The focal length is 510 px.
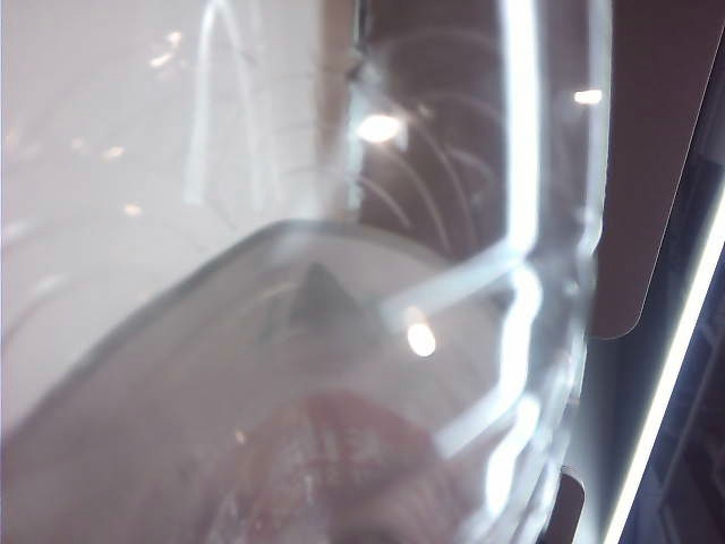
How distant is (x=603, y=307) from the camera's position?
55.3cm

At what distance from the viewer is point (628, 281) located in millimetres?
535

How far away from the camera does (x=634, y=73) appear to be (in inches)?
18.41

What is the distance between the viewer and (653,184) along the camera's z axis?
495 millimetres

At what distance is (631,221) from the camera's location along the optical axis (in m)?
0.51

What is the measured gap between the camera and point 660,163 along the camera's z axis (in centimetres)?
48.7

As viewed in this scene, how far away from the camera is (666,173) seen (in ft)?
1.60

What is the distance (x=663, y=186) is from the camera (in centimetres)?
49.3

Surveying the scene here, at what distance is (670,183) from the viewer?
49.0cm
